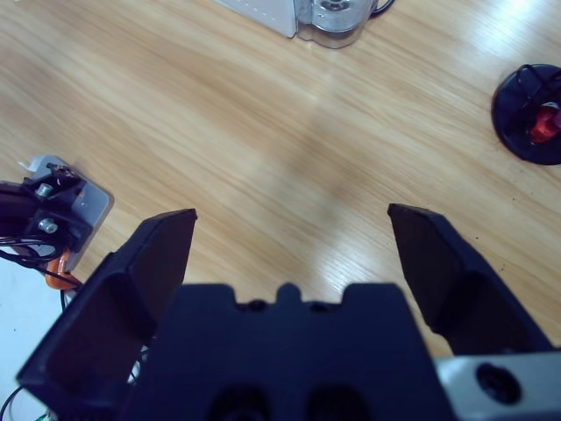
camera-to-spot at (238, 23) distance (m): 0.313
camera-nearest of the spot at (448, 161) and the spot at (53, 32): spot at (448, 161)
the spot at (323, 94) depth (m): 0.299
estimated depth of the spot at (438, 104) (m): 0.286
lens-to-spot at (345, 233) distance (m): 0.290
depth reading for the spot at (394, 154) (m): 0.289
